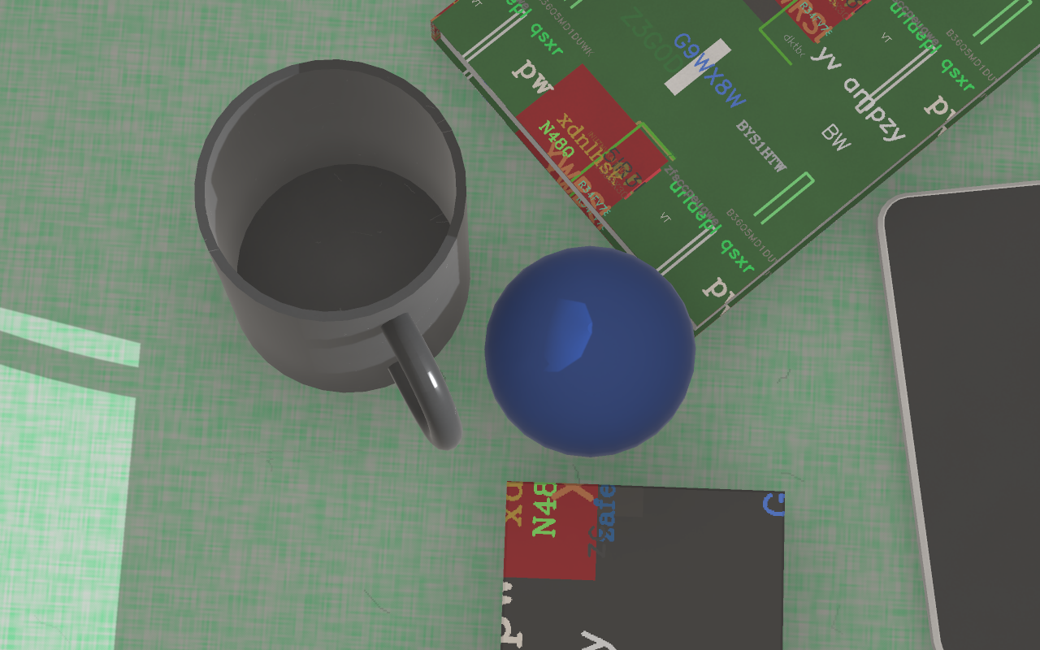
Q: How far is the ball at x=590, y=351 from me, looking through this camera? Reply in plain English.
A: The distance from the camera to the ball at x=590, y=351 is 32.2 inches.
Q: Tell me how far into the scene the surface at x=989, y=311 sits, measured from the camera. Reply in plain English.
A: Along the camera's viewing axis, the surface at x=989, y=311 is 34.7 inches out.
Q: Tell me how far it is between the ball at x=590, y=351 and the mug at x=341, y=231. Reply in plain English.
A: The real-world distance between the ball at x=590, y=351 and the mug at x=341, y=231 is approximately 4.5 inches.
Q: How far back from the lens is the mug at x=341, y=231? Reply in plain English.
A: In camera coordinates, the mug at x=341, y=231 has a depth of 35.0 inches.
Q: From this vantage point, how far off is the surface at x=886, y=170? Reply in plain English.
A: The distance from the camera to the surface at x=886, y=170 comes out to 34.7 inches.
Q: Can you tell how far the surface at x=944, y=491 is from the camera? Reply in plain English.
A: The surface at x=944, y=491 has a depth from the camera of 34.1 inches.
